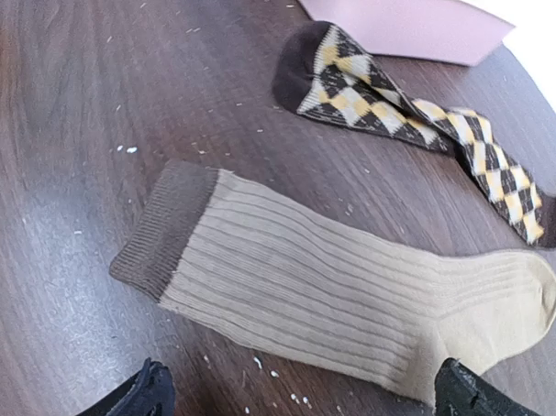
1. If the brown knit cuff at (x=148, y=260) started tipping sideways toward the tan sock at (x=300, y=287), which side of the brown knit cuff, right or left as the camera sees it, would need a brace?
Right.
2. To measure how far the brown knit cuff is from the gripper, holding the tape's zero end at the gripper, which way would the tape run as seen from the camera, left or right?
Left.
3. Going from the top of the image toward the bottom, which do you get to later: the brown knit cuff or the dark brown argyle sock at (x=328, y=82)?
The brown knit cuff.
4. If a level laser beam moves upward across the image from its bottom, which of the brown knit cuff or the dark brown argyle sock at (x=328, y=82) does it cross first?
The brown knit cuff.
